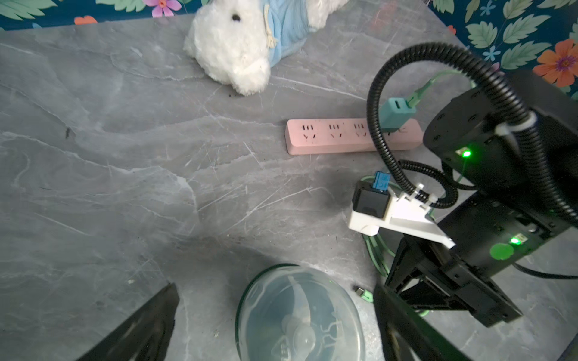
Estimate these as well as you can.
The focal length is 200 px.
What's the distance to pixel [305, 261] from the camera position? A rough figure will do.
25 centimetres
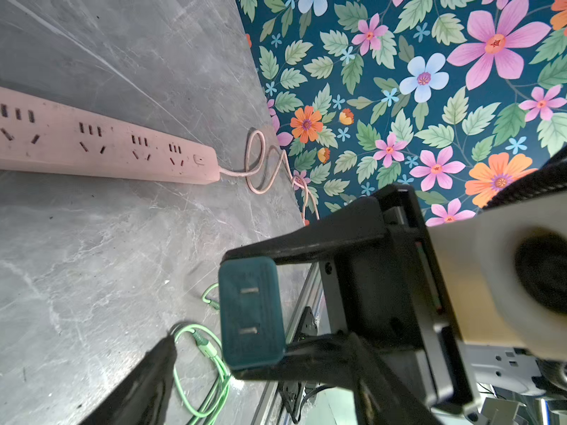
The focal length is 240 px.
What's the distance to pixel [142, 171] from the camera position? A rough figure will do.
21 centimetres
